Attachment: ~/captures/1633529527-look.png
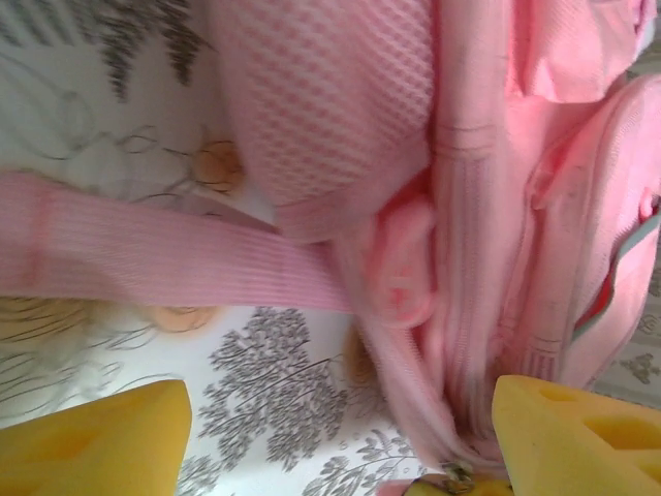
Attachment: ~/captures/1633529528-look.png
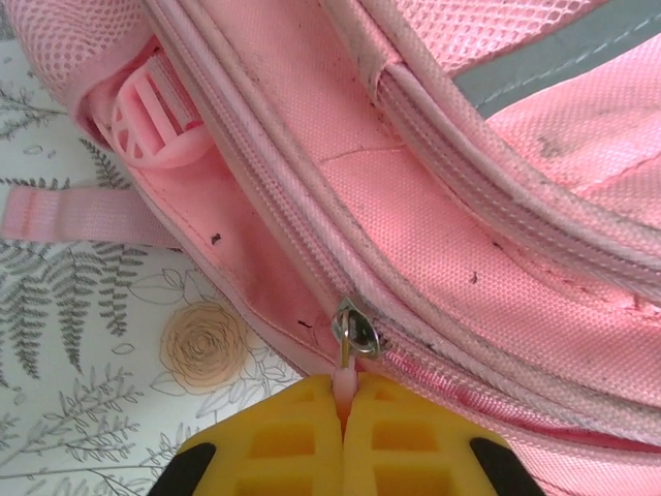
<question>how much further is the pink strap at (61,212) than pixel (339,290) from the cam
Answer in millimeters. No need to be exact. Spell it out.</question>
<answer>one hundred four millimetres</answer>
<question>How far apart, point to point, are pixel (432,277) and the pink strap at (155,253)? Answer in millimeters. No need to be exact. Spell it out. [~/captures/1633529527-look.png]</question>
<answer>eighty-three millimetres</answer>
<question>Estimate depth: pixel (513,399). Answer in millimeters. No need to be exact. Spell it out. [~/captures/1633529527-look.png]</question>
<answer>eighty-three millimetres</answer>
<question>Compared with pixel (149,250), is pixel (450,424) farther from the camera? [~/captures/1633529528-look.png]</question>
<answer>no</answer>
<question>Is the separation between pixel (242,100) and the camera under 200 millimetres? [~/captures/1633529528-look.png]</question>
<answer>yes</answer>
